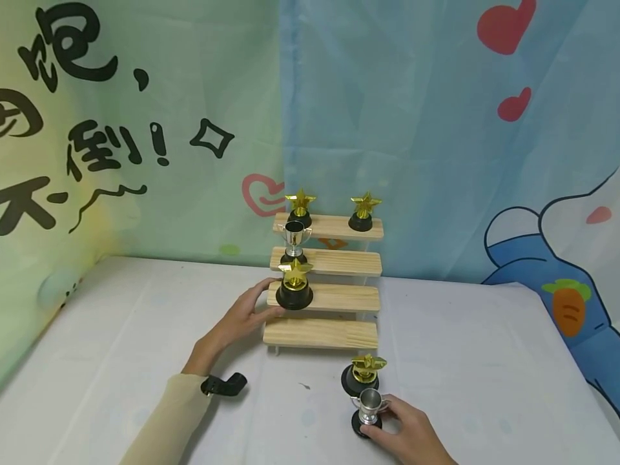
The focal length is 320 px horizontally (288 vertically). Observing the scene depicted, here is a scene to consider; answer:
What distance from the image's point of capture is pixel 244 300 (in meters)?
0.566

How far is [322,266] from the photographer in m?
0.581

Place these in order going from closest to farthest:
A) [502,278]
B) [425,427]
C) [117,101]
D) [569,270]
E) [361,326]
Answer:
1. [425,427]
2. [117,101]
3. [361,326]
4. [569,270]
5. [502,278]

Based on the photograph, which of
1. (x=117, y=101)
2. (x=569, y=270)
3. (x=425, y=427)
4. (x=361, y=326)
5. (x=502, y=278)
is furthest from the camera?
(x=502, y=278)

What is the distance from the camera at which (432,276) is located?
753 millimetres

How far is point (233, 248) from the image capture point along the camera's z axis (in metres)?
0.724

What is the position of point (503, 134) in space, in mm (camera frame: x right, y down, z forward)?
(299, -169, 487)

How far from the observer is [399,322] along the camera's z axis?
0.648 metres

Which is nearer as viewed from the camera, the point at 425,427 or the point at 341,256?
the point at 425,427

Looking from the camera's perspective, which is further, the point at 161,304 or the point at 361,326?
the point at 161,304

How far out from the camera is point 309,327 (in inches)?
22.72

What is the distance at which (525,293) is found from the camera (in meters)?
0.714

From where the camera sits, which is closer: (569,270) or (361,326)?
(361,326)

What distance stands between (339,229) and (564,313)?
1.866 ft

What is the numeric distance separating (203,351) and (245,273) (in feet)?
0.808

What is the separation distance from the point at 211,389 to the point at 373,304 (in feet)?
0.974

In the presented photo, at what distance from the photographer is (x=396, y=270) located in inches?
28.62

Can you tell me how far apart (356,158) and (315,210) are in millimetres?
142

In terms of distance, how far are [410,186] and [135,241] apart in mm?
586

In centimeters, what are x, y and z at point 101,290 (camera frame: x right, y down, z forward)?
(-43.3, 13.4, 68.2)

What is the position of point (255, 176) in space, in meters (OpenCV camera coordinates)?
(-0.098, -0.112, 0.585)

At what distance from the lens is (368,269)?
586 mm

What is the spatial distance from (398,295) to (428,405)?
0.237 meters
